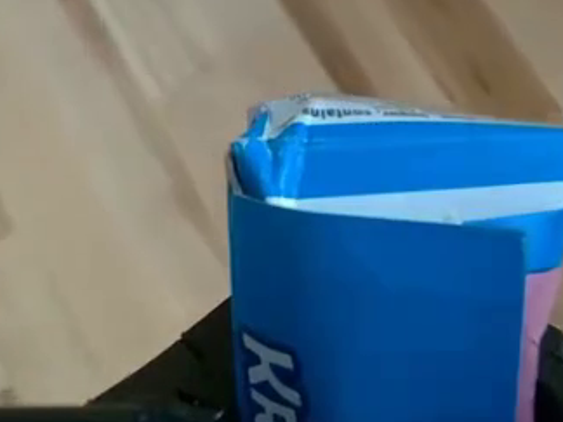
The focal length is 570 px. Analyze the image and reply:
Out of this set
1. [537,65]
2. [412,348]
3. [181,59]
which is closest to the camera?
[412,348]

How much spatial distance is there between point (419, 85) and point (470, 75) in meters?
0.026

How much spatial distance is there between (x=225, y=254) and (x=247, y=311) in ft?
0.748

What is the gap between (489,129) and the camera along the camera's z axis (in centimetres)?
6.1

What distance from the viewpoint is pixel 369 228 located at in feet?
0.183

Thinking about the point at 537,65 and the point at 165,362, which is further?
the point at 537,65

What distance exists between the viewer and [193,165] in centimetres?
29.7

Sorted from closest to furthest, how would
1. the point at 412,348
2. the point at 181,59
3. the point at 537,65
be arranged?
the point at 412,348, the point at 537,65, the point at 181,59

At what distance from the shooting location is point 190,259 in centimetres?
29.1

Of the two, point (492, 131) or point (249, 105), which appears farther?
point (249, 105)

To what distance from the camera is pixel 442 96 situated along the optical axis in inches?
11.09

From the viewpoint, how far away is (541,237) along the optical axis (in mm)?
61

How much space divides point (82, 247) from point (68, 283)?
20 mm

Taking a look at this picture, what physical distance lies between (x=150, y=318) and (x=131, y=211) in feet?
0.186

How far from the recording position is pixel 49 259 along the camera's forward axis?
30.3 centimetres

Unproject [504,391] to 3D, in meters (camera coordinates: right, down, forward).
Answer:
(0.023, 0.019, 0.057)

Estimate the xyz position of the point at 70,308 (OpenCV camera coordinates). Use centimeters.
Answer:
(-10.9, 5.0, 29.7)

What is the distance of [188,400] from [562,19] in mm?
291

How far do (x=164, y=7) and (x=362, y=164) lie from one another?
11.12 inches

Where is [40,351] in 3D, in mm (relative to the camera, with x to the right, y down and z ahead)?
(-123, 72, 297)

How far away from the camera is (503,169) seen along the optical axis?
0.199 ft

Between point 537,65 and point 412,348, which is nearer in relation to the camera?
point 412,348

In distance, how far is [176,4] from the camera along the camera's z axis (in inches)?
12.21
